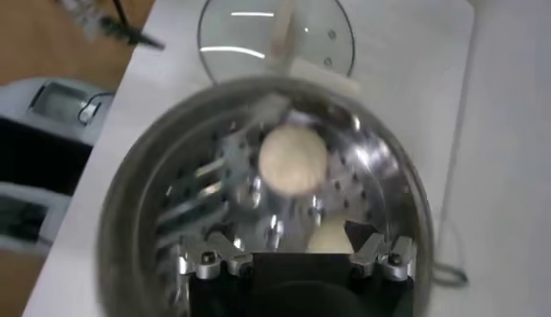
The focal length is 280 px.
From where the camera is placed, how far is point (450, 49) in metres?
0.589

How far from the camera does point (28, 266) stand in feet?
3.283

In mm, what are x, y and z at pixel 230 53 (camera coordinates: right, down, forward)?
(-90, -196, 520)

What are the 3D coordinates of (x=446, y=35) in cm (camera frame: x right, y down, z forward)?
(35.6, -26.3, 59.3)

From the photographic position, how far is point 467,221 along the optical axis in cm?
53.5

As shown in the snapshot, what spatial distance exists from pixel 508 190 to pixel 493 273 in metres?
0.163

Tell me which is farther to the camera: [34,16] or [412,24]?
[34,16]

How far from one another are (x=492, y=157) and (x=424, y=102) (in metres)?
0.170

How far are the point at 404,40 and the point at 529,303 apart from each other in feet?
1.828

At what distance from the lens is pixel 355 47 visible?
0.557 m

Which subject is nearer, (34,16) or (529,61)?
(529,61)

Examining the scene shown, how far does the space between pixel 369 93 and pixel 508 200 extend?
346 mm

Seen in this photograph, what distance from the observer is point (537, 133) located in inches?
22.67

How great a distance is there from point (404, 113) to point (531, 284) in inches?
15.80

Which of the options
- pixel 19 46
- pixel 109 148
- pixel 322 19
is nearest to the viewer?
pixel 109 148

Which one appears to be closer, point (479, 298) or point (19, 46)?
point (479, 298)

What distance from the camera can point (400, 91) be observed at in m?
0.560

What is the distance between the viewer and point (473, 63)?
1.906 ft

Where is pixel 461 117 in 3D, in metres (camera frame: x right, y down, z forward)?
(0.364, -0.084, 0.558)

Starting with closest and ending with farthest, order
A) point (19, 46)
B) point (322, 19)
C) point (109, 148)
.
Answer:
1. point (109, 148)
2. point (322, 19)
3. point (19, 46)

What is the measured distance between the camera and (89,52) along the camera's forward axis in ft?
3.808

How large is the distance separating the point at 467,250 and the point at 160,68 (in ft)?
2.158

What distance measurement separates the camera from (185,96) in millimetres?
500
